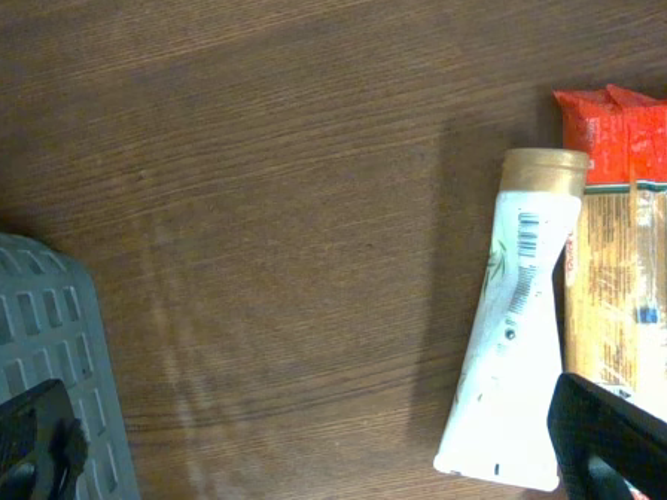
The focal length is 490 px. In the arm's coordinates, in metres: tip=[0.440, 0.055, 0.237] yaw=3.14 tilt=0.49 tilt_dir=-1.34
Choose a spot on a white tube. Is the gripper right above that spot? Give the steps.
White tube: pixel (496, 448)
Where the gripper would land: (357, 290)
Gap right in the picture ~ 0.090 m
Gap up in the picture ~ -0.098 m
Picture right, in the arm's axes = (cos(yaw), sin(yaw)) = (cos(3.14), sin(3.14)) = (-1.000, 0.002)
Picture up, in the arm's axes = (-sin(yaw), cos(yaw)) = (-0.002, -1.000)
Move = gap right * picture right + gap up * picture up = 0.090 * (-1.000, 0.002) + (-0.098) * (-0.002, -1.000) = (-0.090, 0.098) m
Goal = tip + move = (0.440, 0.055) + (-0.090, 0.098) = (0.350, 0.153) m
Distance to move = sqrt((-0.090)**2 + 0.098**2) = 0.133 m
Lined up (within 0.02 m)? 0.133 >= 0.02, so no
